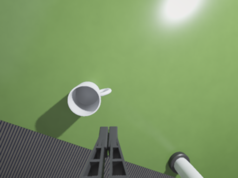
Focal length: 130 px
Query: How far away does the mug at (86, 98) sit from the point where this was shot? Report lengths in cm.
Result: 45.4
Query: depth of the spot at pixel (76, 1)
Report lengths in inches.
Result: 16.3
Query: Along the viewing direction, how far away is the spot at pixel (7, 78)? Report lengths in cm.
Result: 41.0
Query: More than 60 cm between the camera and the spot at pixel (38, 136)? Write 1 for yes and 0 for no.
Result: 1
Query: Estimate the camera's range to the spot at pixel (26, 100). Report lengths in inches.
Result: 16.8
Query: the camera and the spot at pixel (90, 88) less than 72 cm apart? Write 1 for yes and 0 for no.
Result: 1
